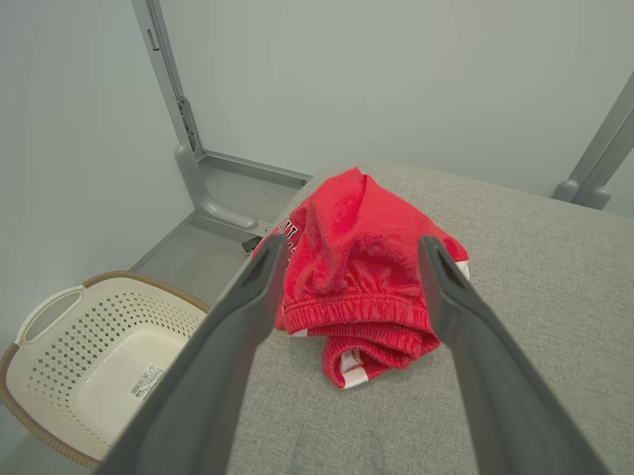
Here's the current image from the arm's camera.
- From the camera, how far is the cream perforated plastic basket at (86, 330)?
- approximately 0.622 m
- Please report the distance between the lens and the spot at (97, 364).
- approximately 0.652 m
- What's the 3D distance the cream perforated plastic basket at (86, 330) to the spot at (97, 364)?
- approximately 0.080 m
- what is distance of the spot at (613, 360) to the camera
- approximately 0.242 m
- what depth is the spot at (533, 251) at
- approximately 0.327 m
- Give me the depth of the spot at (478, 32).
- approximately 0.533 m
